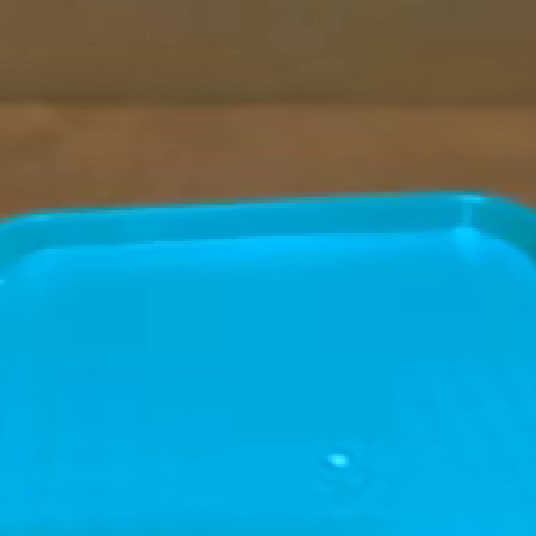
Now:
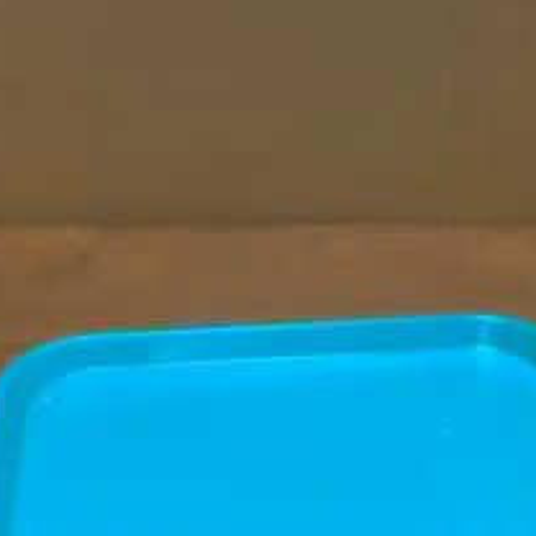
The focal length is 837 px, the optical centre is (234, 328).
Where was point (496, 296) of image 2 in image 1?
[479, 177]
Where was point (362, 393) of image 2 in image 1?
[338, 276]
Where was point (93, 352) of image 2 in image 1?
[52, 233]
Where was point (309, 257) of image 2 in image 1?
[282, 136]
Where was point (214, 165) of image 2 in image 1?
[181, 36]
